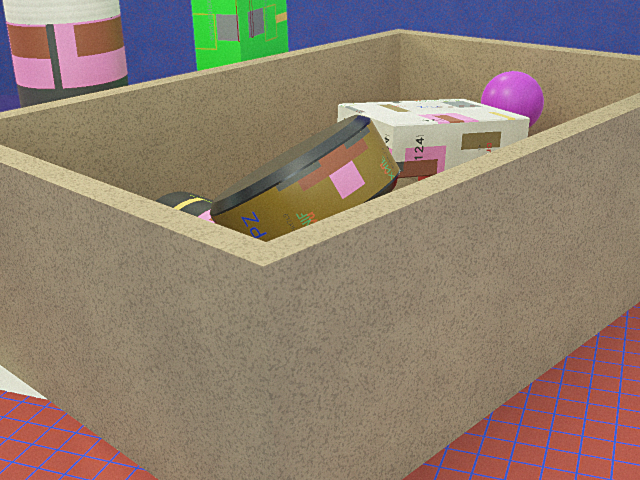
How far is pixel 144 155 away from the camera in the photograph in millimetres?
522

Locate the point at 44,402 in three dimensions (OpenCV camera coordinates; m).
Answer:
(-0.134, 0.079, 0.418)

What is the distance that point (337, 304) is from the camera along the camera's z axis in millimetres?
296

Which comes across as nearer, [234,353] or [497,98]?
[234,353]

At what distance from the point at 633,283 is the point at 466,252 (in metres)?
0.179

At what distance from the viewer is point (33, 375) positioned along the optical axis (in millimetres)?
424

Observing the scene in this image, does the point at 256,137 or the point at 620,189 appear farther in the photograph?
the point at 256,137

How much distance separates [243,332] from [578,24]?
3648 mm

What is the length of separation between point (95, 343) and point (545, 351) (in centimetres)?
21.4

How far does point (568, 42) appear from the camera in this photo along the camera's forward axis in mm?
3660

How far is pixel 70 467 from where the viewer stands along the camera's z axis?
0.370 m

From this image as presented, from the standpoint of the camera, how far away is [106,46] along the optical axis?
580 mm

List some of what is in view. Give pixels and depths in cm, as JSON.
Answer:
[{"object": "box", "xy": [439, 131], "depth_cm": 44.8}, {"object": "can", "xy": [310, 182], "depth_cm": 35.0}]

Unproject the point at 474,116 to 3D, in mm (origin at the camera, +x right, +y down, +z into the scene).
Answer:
(84, -67, 466)

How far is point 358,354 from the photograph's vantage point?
0.312 m

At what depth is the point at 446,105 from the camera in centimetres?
49.8

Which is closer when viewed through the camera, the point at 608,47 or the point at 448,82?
the point at 448,82
